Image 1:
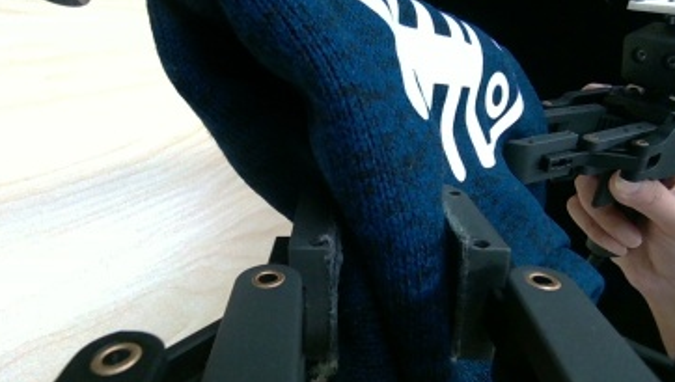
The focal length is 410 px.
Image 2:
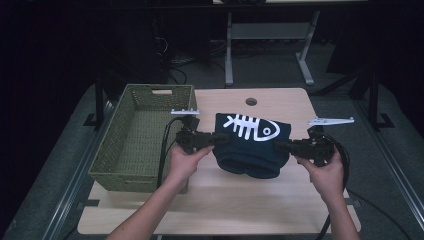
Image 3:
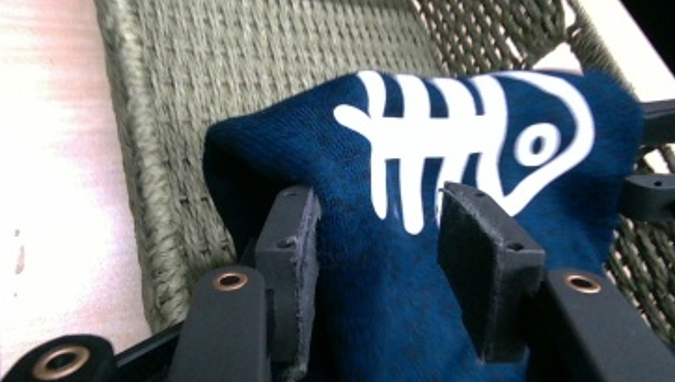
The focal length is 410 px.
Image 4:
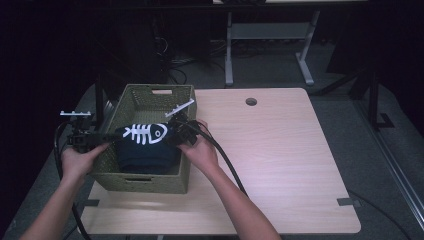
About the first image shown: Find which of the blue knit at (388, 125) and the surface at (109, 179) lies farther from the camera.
The surface at (109, 179) is the farther one.
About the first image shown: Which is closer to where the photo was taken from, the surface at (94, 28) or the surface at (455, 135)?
Looks like the surface at (455, 135).
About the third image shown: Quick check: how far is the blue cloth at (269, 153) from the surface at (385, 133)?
Estimated: 5.1 cm.
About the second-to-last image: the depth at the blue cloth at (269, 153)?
About 10.2 cm from the camera.
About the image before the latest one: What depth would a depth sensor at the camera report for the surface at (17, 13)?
The depth is 22.7 cm.
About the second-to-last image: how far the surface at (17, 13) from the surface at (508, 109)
That's roughly 26.4 cm.
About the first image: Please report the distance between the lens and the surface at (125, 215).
Close to 25.3 cm.
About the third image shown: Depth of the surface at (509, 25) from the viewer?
28.9 cm from the camera.
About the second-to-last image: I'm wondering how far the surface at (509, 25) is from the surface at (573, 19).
Roughly 4.8 cm.
